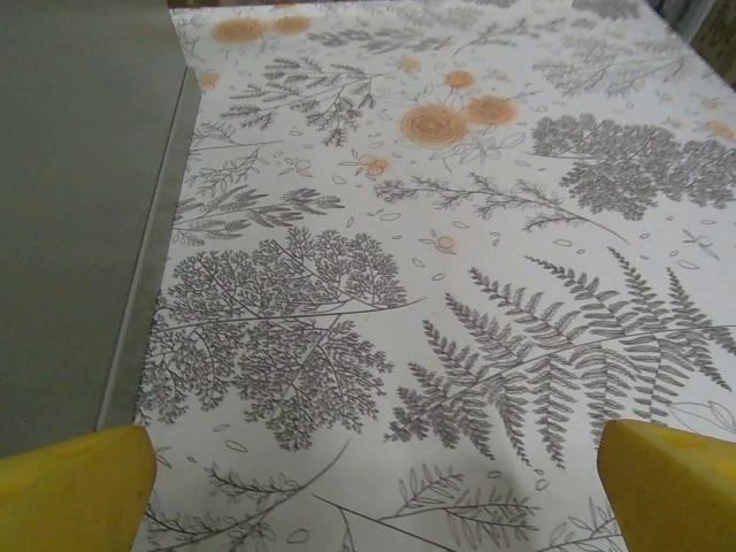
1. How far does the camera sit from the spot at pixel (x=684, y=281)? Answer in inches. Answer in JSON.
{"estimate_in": 8}
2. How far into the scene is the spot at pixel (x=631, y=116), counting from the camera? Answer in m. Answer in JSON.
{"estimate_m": 0.29}
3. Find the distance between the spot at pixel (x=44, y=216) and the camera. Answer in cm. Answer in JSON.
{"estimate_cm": 13}
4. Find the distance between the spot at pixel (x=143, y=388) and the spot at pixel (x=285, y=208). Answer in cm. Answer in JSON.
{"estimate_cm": 11}
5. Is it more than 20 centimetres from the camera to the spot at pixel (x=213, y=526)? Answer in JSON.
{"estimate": false}
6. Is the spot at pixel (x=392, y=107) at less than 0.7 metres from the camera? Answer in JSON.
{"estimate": true}
